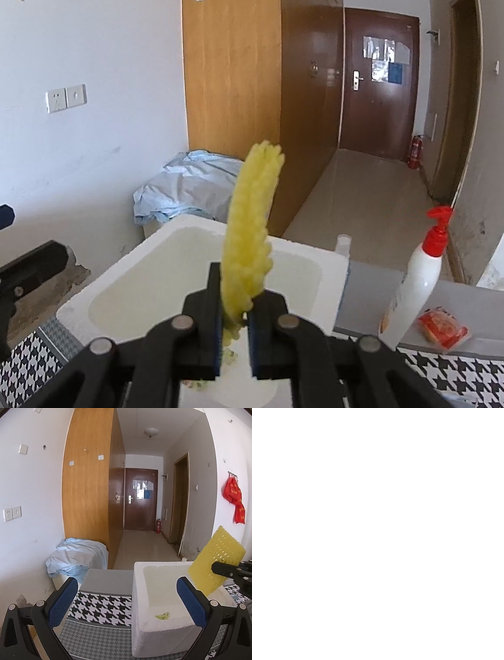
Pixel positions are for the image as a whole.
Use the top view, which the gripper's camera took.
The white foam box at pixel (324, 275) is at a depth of 0.2 meters.
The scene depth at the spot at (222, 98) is 1.4 meters.
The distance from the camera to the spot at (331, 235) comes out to 1.8 meters.
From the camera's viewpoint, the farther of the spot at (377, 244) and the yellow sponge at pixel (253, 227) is the spot at (377, 244).
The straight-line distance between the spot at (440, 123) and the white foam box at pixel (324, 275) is 2.9 meters.
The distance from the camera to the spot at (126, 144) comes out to 1.2 meters.
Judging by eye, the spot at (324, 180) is 2.6 meters from the camera.
